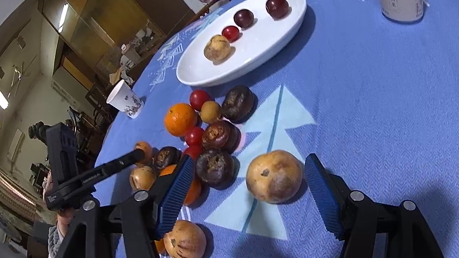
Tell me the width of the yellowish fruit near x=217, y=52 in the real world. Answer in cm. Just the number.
4.1
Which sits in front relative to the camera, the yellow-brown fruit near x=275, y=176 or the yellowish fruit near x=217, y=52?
yellow-brown fruit
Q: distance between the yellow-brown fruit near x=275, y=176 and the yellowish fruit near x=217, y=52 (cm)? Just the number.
23.0
